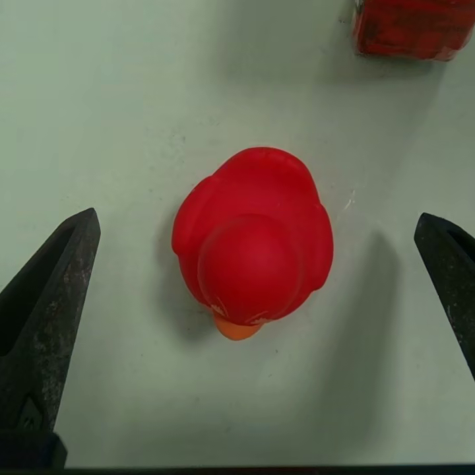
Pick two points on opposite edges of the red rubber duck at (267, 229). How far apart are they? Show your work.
Real size: about 4.4 cm
Endpoints: (186, 284), (318, 196)
Size in the image = sqrt((318 - 186)^2 + (284 - 196)^2) = 159 px
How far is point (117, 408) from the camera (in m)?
0.132
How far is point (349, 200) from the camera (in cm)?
13.9
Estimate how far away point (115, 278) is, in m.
0.136
